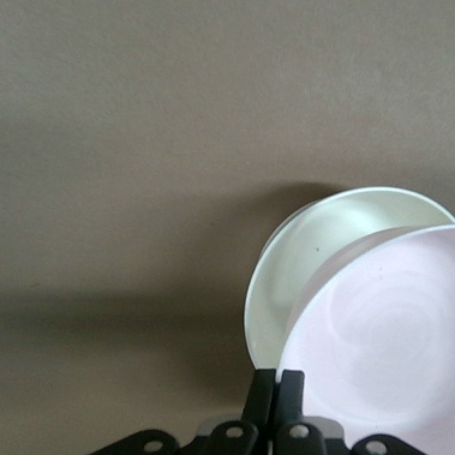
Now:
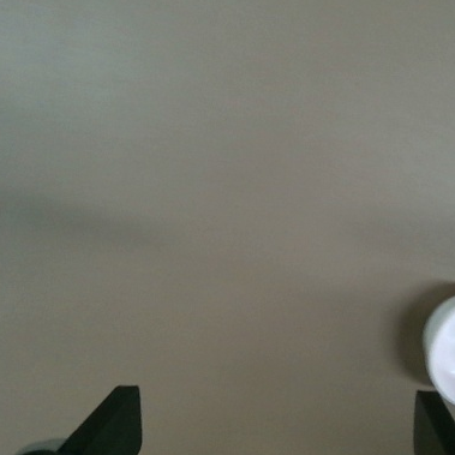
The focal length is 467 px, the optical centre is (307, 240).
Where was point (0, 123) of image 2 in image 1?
out of view
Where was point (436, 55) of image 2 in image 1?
out of view
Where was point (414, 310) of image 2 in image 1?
[212, 250]
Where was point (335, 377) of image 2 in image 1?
[76, 415]
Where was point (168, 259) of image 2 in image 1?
out of view
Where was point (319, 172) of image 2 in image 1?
out of view
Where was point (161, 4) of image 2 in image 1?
out of view
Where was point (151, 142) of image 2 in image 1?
out of view
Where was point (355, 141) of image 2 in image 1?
out of view
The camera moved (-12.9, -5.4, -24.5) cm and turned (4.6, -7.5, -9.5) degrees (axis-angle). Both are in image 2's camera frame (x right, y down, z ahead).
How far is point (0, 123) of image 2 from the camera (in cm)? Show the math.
Match in image 1: out of view, so can't triangulate
Depth ≈ 41.5 cm
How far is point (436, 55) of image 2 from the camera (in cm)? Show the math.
Match in image 1: out of view, so can't triangulate
Depth ≈ 43.7 cm
